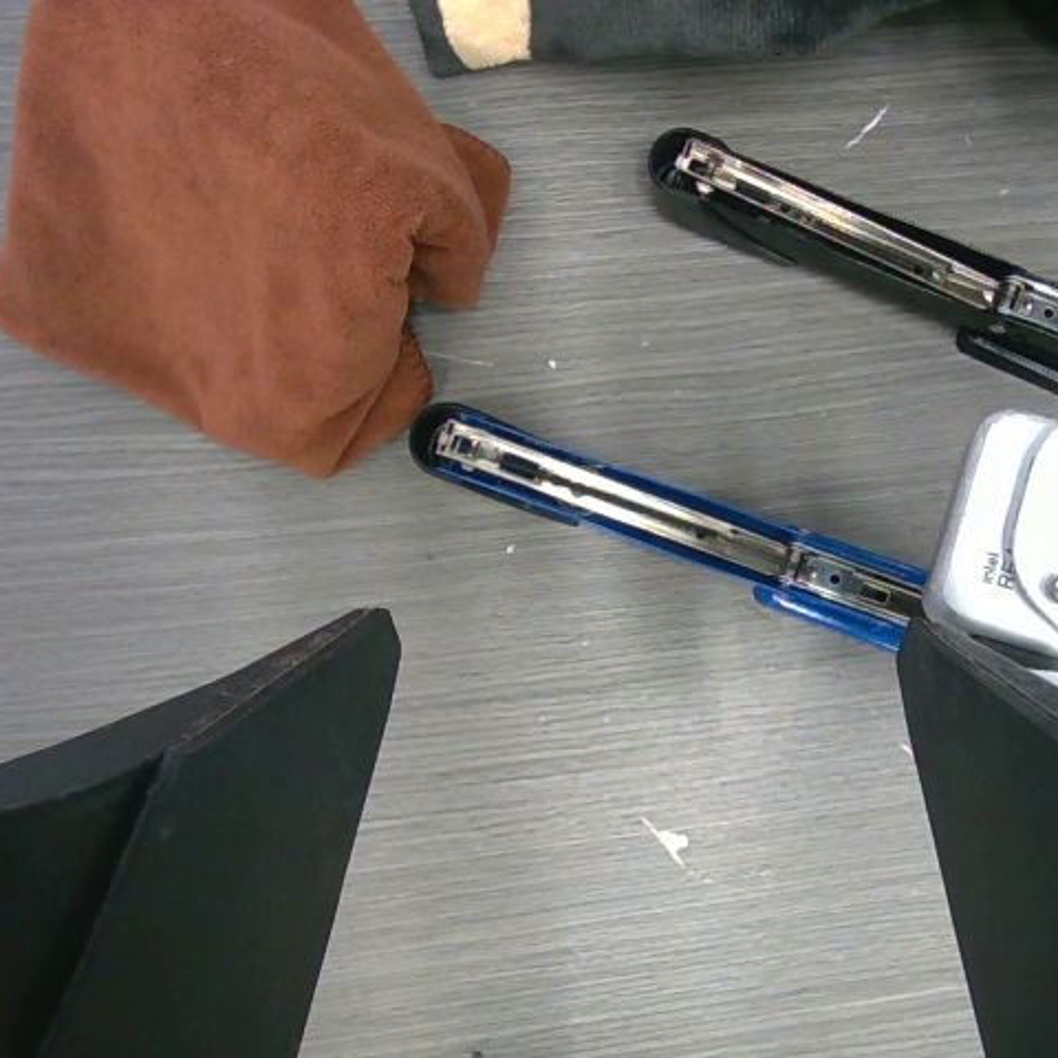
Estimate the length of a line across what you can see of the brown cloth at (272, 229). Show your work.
Actual size ≈ 15.0 cm
Edges: (10, 194), (489, 258)
Size in the image = √((489 − 10)² + (258 − 194)²) = 483 px
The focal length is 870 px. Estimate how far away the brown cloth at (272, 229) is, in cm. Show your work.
Distance = focal length × actual size ÷ size in the image = 870 × 15.0 ÷ 483 = 27.0 cm
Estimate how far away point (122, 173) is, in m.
0.269
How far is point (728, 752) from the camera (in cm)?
33.2
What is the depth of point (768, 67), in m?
0.344
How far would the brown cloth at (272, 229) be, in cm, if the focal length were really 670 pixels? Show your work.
Distance = focal length × actual size ÷ size in the image = 670 × 15.0 ÷ 483 = 20.8 cm
